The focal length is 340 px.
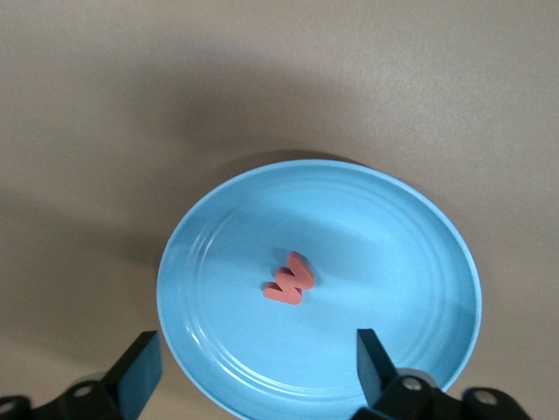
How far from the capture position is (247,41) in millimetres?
184

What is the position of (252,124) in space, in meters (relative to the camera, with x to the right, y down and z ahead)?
(-0.017, -0.051, 0.198)

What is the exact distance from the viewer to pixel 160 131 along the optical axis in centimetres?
20.5

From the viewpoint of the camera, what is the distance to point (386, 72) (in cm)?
18.1

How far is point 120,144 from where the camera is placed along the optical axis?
0.21 metres

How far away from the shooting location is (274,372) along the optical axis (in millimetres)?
245

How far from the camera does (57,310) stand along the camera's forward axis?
258 mm

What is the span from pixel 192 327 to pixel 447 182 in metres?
0.19

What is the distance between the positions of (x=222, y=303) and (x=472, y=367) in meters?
0.18

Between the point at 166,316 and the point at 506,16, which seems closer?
the point at 506,16

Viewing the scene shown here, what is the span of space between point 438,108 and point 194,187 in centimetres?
15.0

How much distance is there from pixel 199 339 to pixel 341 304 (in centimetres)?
10.2

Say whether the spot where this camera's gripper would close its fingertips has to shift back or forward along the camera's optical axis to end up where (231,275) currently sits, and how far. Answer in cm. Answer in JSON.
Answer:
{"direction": "forward", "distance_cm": 6.2}

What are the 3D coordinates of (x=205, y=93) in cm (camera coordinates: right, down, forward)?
(-4.4, -6.8, 19.5)

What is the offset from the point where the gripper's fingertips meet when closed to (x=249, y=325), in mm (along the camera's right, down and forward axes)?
(-12, 20, 73)

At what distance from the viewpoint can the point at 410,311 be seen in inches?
8.63

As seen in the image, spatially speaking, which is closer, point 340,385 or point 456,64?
point 456,64

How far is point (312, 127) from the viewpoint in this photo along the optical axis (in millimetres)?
195

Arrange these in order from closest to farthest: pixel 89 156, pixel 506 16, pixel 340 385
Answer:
pixel 506 16 < pixel 89 156 < pixel 340 385

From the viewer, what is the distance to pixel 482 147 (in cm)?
18.8

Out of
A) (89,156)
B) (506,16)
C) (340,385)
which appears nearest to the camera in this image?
(506,16)

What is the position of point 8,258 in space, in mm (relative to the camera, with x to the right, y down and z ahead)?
(-201, 35, 247)

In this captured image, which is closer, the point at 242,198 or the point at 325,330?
the point at 242,198

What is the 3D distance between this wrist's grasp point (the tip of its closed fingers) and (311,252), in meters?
0.07

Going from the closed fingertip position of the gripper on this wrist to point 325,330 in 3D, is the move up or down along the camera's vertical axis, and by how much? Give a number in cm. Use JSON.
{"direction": "down", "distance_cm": 2.2}

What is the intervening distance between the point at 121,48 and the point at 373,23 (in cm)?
14.0

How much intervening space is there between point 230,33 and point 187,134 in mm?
62
